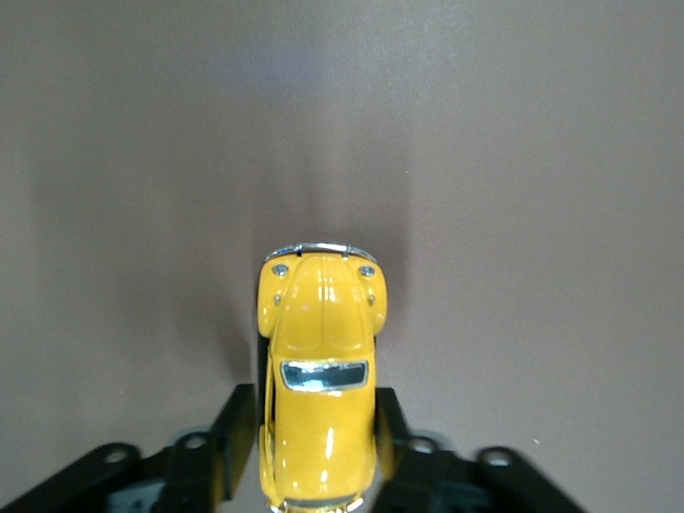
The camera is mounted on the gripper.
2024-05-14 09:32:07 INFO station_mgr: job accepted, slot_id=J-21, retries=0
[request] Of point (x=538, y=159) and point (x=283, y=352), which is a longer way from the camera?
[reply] point (x=538, y=159)
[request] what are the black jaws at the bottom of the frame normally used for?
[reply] Gripping and holding objects
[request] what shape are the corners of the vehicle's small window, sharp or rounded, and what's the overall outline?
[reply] Rounded rectangle
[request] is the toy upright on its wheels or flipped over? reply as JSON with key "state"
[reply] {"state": "upright"}
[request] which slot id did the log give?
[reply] The log gives slot id J-21.
